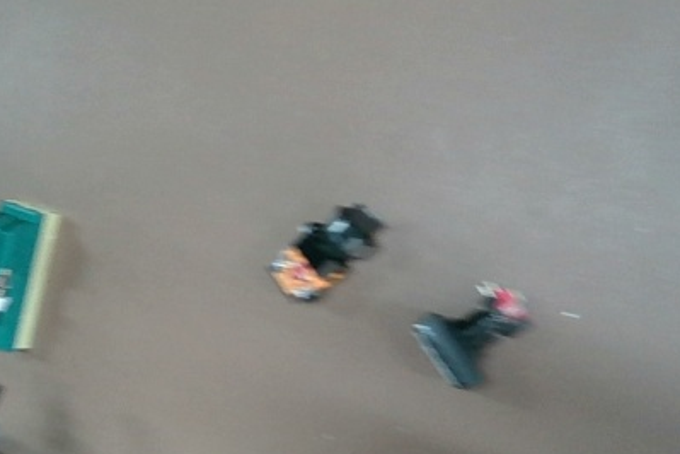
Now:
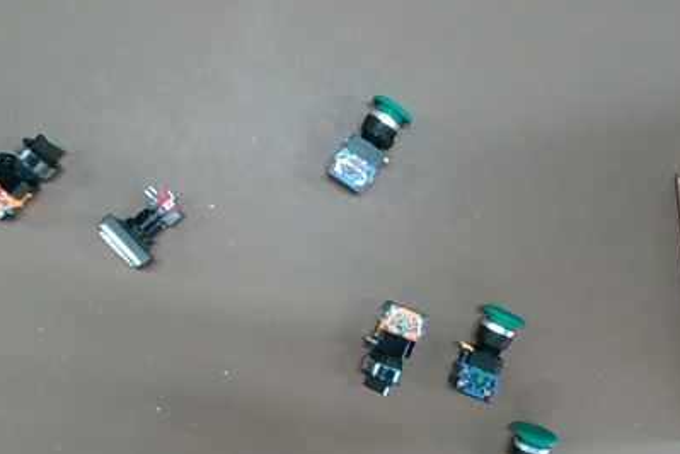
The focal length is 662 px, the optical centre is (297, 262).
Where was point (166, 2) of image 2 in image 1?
[536, 40]
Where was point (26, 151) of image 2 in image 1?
[338, 221]
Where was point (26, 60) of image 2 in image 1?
[351, 112]
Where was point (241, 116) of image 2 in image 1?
[629, 196]
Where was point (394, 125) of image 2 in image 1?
out of view
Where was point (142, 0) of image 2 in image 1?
[504, 38]
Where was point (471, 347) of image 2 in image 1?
out of view
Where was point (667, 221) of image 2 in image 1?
out of view
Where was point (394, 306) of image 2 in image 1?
out of view
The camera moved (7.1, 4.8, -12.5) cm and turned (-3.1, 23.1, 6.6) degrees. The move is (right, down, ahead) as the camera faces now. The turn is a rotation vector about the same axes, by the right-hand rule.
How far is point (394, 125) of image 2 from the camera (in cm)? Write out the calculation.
Match in image 1: out of view, so can't triangulate
Depth ≈ 54.9 cm
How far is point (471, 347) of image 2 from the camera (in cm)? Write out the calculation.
Match in image 1: out of view, so can't triangulate
Depth ≈ 57.6 cm
